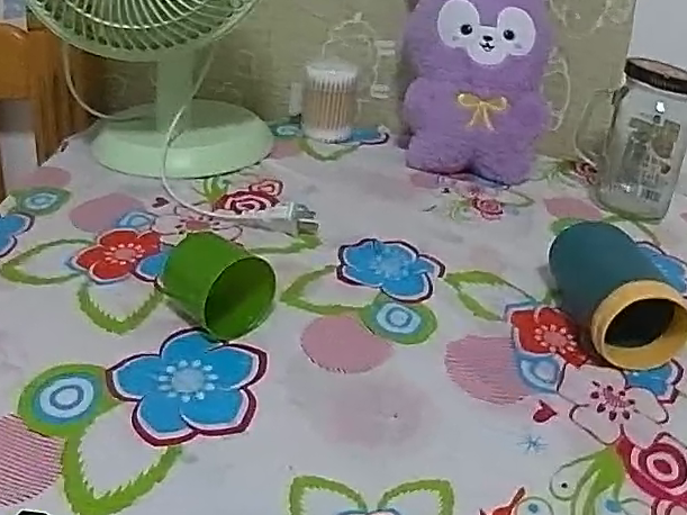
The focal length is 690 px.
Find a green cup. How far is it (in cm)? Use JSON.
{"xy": [213, 270], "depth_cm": 37.7}
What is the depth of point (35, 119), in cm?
69.1
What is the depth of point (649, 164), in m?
0.576
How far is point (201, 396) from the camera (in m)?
0.361
